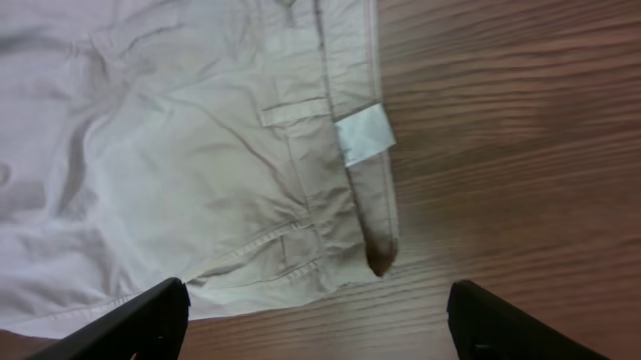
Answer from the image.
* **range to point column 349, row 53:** 0.25 metres
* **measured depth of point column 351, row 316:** 0.31 metres
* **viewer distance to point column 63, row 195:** 0.32 metres
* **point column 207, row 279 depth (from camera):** 0.30 metres
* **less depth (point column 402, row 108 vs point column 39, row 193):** Point column 402, row 108
